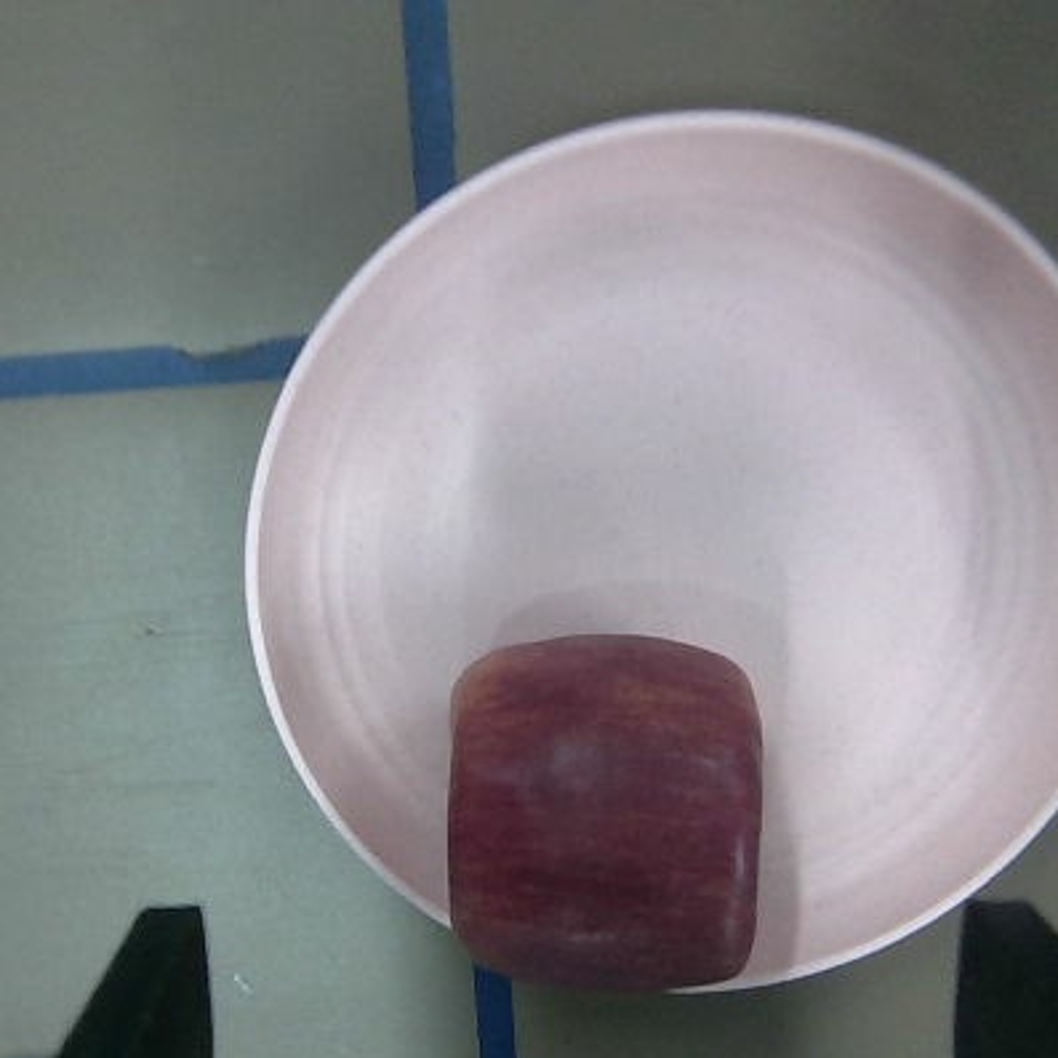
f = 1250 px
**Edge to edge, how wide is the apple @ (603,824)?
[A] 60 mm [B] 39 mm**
A

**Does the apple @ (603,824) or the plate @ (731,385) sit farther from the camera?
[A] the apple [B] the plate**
B

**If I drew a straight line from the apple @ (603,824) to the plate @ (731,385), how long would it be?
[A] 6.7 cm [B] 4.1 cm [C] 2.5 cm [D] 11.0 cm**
D

